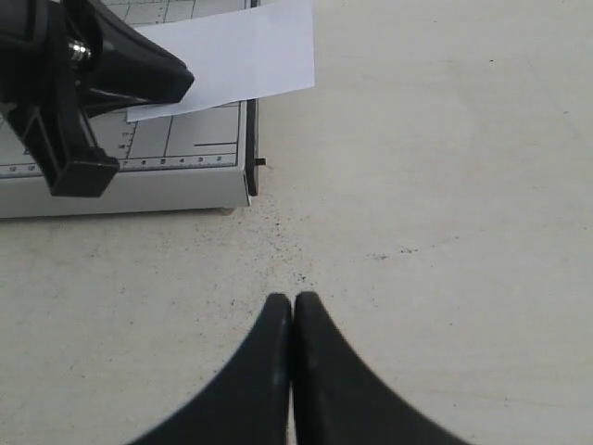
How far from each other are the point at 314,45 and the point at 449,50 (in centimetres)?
10.7

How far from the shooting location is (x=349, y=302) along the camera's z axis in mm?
229

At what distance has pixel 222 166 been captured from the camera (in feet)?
0.79

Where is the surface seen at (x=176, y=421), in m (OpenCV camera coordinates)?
(-0.016, 0.030, 0.064)

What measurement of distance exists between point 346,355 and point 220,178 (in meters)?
0.17

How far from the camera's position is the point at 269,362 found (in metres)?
0.08

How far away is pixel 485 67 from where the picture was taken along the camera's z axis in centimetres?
34.7

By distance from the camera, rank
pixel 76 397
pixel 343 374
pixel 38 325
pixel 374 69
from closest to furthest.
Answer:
1. pixel 343 374
2. pixel 76 397
3. pixel 38 325
4. pixel 374 69

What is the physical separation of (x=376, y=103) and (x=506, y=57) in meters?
0.11

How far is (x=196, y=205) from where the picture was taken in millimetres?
261

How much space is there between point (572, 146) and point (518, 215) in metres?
0.07

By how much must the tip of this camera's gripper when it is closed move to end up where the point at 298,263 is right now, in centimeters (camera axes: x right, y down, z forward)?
(0.3, 0.0, 12.5)

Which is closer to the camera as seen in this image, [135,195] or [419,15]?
[135,195]

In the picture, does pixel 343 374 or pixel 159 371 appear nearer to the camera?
pixel 343 374

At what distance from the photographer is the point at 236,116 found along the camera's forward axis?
26.7 cm

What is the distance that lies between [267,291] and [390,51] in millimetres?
231

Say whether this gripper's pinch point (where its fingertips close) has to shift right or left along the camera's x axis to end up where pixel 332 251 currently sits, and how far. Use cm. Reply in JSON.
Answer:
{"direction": "right", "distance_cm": 2.1}

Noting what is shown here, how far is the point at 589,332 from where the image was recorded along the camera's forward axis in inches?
8.42

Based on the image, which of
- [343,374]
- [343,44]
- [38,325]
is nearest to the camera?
[343,374]

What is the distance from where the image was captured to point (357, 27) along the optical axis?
1.286 ft

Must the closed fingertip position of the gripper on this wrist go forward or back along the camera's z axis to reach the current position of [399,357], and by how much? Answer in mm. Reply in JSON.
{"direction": "forward", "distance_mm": 90}

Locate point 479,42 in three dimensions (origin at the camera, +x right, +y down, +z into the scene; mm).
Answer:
(147, -129, 368)

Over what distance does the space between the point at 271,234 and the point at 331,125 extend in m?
0.10

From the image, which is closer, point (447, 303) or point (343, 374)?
point (343, 374)

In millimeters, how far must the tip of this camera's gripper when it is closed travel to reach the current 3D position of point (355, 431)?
59

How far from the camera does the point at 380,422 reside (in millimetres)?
65

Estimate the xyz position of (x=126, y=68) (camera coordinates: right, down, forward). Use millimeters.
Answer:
(-85, -68, 231)
